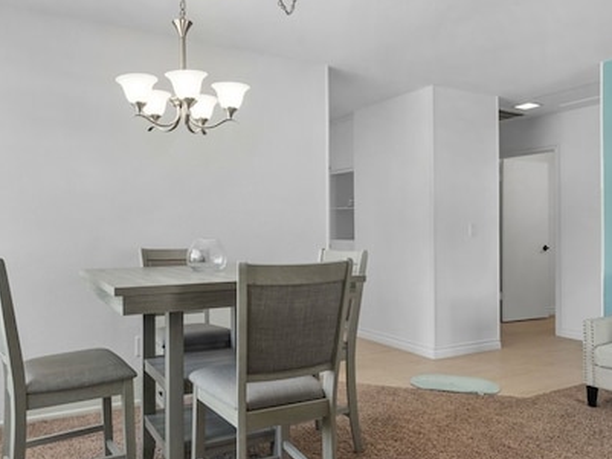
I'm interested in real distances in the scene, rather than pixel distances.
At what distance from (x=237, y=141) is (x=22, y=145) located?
1.40 meters

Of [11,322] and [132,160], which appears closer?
[11,322]

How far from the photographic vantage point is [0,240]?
311 cm

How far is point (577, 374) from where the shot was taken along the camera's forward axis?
4346 millimetres

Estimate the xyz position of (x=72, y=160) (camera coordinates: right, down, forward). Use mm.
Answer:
(-1459, -428, 3310)

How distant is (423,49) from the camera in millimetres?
3984

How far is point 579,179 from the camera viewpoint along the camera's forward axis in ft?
19.0

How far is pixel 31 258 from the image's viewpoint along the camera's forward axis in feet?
10.4

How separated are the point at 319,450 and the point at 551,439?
4.15ft

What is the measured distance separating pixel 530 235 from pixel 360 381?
4152 mm

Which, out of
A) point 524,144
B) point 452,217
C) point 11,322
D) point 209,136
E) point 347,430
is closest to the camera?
point 11,322

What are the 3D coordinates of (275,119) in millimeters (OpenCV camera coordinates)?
(-233, -825, 4043)

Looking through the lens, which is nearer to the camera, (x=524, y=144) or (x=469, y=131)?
(x=469, y=131)

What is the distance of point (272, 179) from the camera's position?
4028 millimetres

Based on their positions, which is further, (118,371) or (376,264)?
(376,264)

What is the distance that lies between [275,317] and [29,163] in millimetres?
2264

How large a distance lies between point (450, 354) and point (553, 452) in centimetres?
221

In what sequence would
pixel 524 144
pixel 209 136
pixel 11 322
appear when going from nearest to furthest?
1. pixel 11 322
2. pixel 209 136
3. pixel 524 144

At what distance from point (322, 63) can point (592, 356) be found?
283cm

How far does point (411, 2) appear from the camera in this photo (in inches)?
126

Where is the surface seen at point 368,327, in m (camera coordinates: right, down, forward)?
(0.67, 1.05, 5.78)

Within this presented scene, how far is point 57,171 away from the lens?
10.7 ft

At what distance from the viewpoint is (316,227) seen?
4.20m
